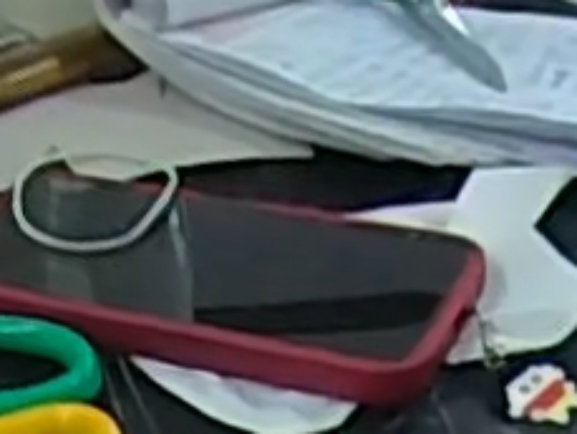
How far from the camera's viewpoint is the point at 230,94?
61.0cm

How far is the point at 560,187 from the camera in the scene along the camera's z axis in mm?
558

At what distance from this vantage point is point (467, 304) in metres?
0.487

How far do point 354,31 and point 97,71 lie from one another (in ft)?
0.349

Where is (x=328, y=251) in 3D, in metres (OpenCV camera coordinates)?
(0.013, 0.011, 0.521)

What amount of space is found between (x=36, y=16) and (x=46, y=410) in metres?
0.347

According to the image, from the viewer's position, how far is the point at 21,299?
49.4cm

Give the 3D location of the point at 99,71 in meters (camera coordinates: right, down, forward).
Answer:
(-0.077, -0.059, 0.656)

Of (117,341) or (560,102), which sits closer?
(117,341)

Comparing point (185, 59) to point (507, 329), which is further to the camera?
point (185, 59)

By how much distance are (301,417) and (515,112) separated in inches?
7.16

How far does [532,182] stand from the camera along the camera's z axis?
554mm

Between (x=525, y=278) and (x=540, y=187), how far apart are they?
53mm

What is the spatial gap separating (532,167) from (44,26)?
285 millimetres

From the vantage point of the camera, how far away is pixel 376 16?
27.01 inches

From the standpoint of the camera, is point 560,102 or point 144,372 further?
point 560,102

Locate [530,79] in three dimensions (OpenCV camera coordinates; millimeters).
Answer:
(94, -54, 644)

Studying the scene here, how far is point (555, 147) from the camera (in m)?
0.567

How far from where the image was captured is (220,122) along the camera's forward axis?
0.608 metres

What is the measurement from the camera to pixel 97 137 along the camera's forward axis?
609 mm

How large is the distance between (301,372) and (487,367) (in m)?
0.055
